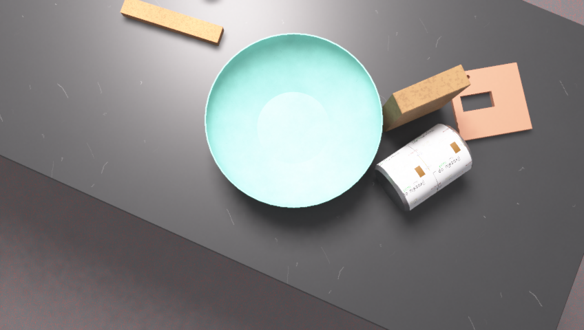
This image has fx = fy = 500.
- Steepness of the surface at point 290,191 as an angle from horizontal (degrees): 41
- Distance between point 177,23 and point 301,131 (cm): 24
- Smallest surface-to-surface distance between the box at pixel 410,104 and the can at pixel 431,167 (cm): 2
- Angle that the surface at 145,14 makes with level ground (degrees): 0
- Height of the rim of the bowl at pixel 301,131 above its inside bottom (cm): 6
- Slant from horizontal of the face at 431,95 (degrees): 0
